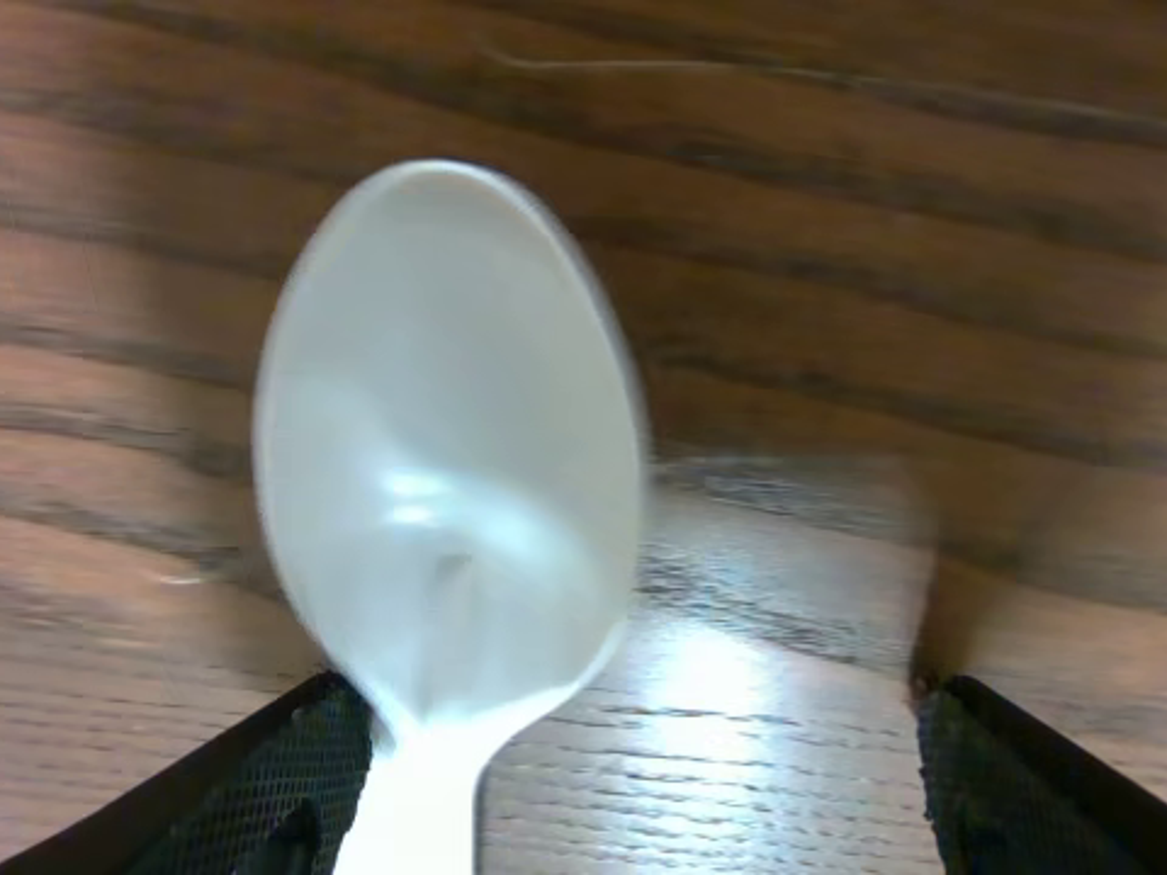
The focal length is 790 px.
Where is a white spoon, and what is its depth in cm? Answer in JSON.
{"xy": [450, 448], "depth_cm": 8.1}
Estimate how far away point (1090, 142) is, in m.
0.07
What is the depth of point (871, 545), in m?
0.09
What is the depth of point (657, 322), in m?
0.08
